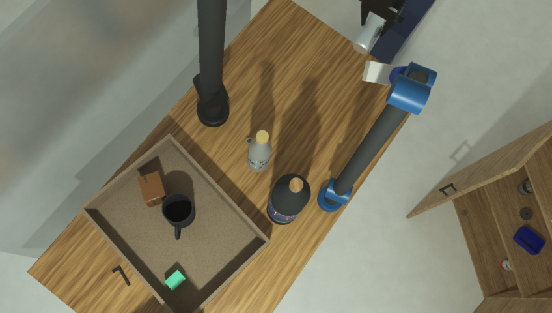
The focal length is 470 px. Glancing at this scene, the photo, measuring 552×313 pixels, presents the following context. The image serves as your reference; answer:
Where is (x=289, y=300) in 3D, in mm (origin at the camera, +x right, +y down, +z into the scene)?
(62, 641, 2100)

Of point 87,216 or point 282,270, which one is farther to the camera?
point 282,270

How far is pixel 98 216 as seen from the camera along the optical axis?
126.9 centimetres

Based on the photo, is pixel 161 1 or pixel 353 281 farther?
pixel 353 281

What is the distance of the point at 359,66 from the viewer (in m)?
1.47

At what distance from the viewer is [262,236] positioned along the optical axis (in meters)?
1.22

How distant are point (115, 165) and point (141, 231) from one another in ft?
1.29

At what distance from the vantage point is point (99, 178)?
1531 millimetres

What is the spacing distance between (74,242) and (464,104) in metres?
1.99

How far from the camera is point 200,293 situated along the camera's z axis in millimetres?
1237

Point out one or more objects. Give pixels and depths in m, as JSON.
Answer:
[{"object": "block", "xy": [175, 280], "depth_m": 1.205}, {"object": "bottle", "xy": [288, 199], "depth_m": 1.061}, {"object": "can", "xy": [369, 34], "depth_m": 1.277}, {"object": "mug", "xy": [178, 211], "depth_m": 1.287}]

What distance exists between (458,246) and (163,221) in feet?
5.03

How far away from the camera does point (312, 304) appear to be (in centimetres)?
210.4

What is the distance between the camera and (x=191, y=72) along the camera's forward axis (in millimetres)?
1632

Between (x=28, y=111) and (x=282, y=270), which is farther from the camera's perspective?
(x=282, y=270)

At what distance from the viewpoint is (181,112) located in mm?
1375

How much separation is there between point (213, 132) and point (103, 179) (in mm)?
459

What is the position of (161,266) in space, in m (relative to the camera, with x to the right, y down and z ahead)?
(-0.304, 0.290, 1.247)
